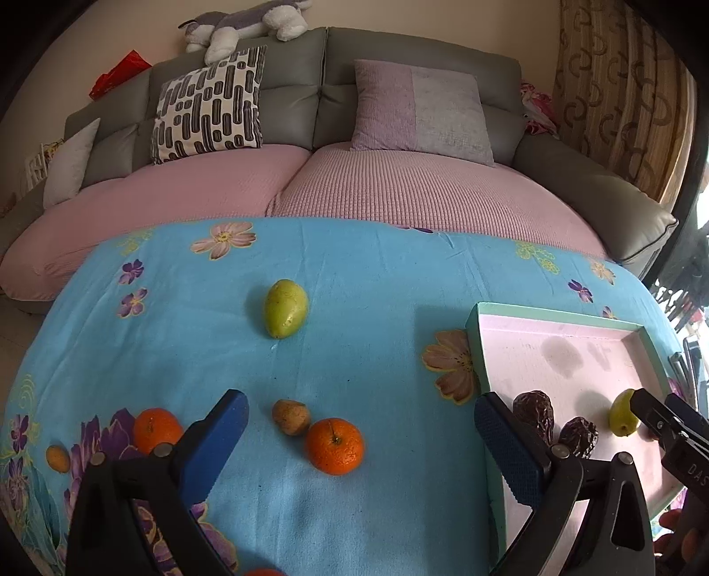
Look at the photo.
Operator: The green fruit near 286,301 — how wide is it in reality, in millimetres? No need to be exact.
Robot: Around 35 mm.
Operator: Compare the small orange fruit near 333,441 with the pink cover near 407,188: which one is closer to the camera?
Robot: The small orange fruit.
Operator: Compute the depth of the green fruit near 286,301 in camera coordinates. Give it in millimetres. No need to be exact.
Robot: Around 206 mm.
